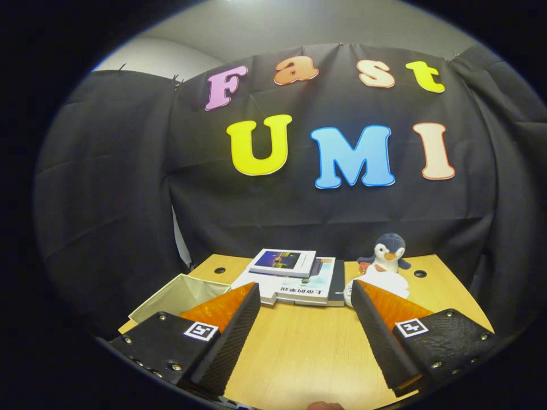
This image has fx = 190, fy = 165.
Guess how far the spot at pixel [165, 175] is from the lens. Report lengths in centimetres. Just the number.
109.4
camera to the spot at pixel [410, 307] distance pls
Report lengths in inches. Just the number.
2.9
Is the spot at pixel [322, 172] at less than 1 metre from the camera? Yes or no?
yes
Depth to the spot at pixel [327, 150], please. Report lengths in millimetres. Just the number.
770
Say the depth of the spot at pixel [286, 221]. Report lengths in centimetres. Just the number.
91.1
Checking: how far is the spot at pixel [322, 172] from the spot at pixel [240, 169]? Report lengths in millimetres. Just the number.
410
